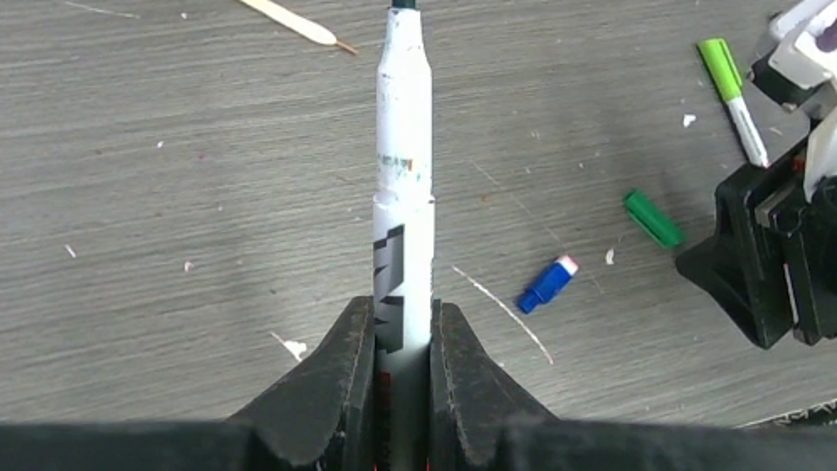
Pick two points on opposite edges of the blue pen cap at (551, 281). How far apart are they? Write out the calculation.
True span ≈ 4.1 cm
Edge pixels: (521, 310), (574, 261)
Span in the image = √((574 - 521)² + (310 - 261)²) = 72 px
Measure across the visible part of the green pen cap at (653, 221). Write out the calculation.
True span ≈ 4.4 cm
Edge pixels: (626, 195), (679, 245)
Span in the image = √((679 - 626)² + (245 - 195)²) = 73 px
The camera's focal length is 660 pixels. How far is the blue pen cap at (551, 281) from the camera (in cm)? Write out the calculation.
Distance from the camera = focal length × true span / span in the image = 660 × 4.1 / 72 = 37.6 cm
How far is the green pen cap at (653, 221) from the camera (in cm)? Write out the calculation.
Distance from the camera = focal length × true span / span in the image = 660 × 4.4 / 73 = 39.8 cm
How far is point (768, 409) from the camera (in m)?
0.399
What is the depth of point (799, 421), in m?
0.403
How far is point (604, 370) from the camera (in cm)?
37.9
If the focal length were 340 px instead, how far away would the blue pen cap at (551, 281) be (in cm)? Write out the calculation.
Distance from the camera = focal length × true span / span in the image = 340 × 4.1 / 72 = 19.4 cm
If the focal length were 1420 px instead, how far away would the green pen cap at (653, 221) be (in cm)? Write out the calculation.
Distance from the camera = focal length × true span / span in the image = 1420 × 4.4 / 73 = 85.6 cm
